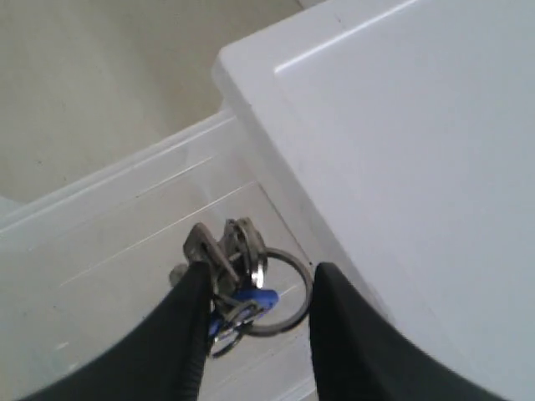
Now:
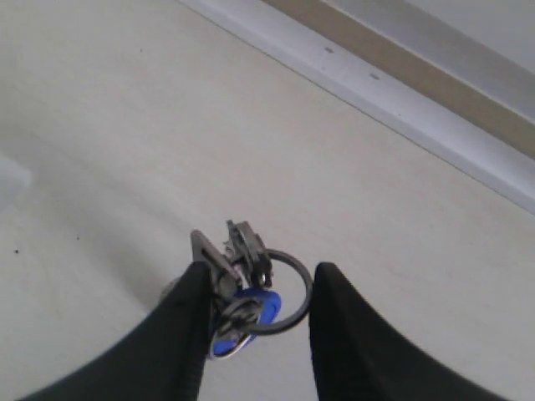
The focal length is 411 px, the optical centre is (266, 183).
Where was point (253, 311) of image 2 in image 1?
on the gripper
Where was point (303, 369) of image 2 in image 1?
on the gripper
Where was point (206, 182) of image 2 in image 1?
hidden
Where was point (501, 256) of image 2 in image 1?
out of view
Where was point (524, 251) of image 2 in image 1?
out of view
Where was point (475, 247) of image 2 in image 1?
out of view
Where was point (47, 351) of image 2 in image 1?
out of view
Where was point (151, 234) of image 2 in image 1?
hidden
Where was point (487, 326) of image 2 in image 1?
out of view
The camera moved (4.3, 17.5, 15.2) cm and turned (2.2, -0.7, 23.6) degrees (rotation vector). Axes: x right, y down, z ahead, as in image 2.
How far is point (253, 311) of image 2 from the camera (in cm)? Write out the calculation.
In image 1: it moves with the camera, so can't triangulate
Estimated depth ≈ 9.6 cm
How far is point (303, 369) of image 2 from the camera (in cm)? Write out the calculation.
In image 1: it moves with the camera, so can't triangulate
Estimated depth ≈ 6.7 cm
